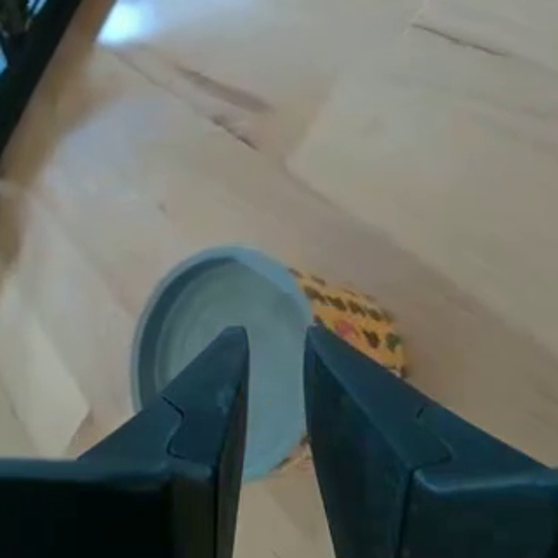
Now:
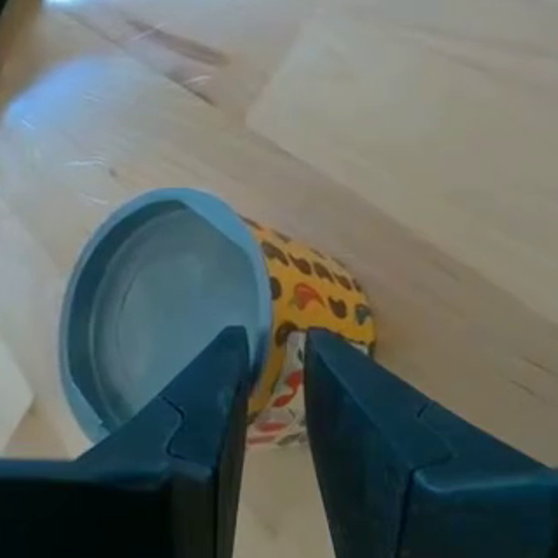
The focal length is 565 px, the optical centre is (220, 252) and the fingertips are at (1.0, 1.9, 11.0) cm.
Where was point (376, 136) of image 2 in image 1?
[404, 184]
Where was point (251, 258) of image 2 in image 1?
[298, 303]
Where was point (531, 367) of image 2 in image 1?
[542, 395]
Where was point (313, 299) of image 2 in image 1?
[350, 332]
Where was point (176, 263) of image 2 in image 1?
[231, 305]
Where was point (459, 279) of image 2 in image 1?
[478, 313]
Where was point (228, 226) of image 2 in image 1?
[276, 277]
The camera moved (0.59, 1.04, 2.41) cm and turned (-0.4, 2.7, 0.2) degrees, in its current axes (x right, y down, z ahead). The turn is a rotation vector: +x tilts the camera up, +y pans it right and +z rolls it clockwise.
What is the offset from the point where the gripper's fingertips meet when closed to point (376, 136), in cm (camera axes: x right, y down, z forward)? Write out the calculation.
Match in image 1: (404, 184)
Lens distortion: small
Corrected for the turn = (404, 184) rotated by (0.4, -2.7, -0.2) degrees = (375, 180)
Shift in y = 180 - 136 = 44 px
Pixels from centre = 180 - 252 = -72 px
Depth = (focal length * move down - pixels from centre * move ahead) / shift = (565 * 1.04 - (-72) * 2.41) / 44 = (587.6 - (-173.52)) / 44 = 761.12 / 44 = 17.3 cm
Right of the camera = (x - centre x) * depth / focal length = (376 - 220) * 17.3 / 565 = 4.8 cm
Down from the camera = (y - centre y) * depth / focal length = (136 - 252) * 17.3 / 565 = -3.6 cm
From the fingertips = (right, down, depth) - fingertips = (4.8, -3.6, 17.3) - (1.0, 1.9, 11.0) = (3.8, -5.5, 6.3) cm
Between the fingers? no
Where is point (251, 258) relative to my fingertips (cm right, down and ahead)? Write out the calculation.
Match in image 1: (298, 303)
Lens distortion: small
Corrected for the turn = (298, 303) rotated by (0.4, -2.7, -0.2) degrees = (271, 299)
Shift in y = 299 - 258 = 41 px
Pixels from centre = 299 - 252 = 47 px
Depth = (focal length * move down - pixels from centre * move ahead) / shift = (565 * 1.04 - 47 * 2.41) / 41 = (587.6 - 113.27) / 41 = 474.33 / 41 = 11.6 cm
Right of the camera = (x - centre x) * depth / focal length = (251 - 220) * 11.6 / 565 = 0.6 cm
Down from the camera = (y - centre y) * depth / focal length = (258 - 252) * 11.6 / 565 = 0.1 cm
From the fingertips = (right, down, depth) - fingertips = (0.6, 0.1, 11.6) - (1.0, 1.9, 11.0) = (-0.4, -1.8, 0.6) cm
Between the fingers? maybe
